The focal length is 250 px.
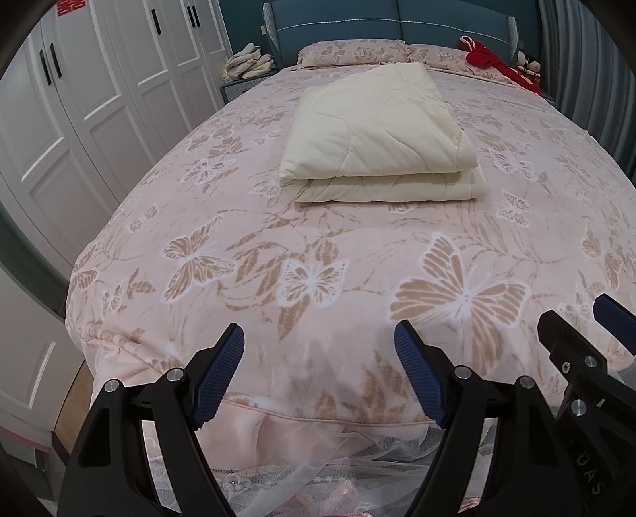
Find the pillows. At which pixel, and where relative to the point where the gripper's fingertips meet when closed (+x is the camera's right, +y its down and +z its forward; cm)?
[349,52], offset (18.6, -124.2, 91.9)

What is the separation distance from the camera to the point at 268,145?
18.17 inches

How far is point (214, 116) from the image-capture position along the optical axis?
2.325 ft

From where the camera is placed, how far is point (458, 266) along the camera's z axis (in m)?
0.22

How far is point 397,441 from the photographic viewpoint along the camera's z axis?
0.15 meters

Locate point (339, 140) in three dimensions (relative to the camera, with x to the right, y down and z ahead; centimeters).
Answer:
(2.4, -13.1, 25.1)

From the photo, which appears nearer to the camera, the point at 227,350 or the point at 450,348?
the point at 227,350

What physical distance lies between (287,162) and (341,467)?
0.31 m

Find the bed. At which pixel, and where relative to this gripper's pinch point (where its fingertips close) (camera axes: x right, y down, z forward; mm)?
[278, 246], offset (-44, -48, 143)

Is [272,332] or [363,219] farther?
[363,219]

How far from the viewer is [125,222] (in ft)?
1.23

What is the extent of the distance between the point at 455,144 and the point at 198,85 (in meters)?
1.83

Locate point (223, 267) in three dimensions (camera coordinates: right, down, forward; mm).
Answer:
(-107, 11, 264)

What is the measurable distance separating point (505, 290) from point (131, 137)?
1.49m

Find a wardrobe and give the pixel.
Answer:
[99, 99]

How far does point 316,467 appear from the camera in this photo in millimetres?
137

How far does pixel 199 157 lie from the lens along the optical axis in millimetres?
489

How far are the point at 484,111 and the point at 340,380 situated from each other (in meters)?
0.80

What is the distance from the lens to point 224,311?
0.743 feet

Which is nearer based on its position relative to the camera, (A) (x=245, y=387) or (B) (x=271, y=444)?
(B) (x=271, y=444)
